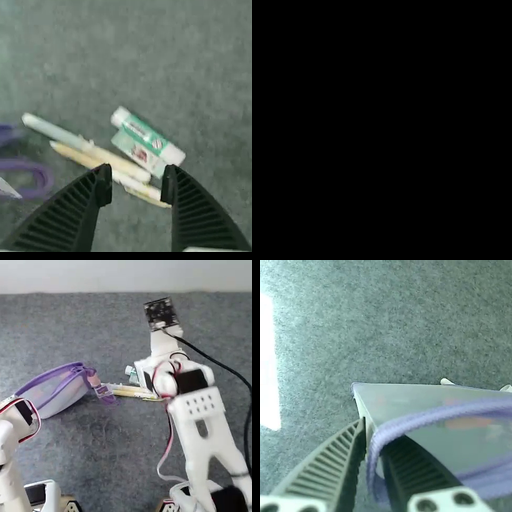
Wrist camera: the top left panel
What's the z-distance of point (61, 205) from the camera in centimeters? 10.2 centimetres.
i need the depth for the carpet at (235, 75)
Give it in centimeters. 30.2 centimetres.
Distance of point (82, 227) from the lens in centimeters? 9.3 centimetres.
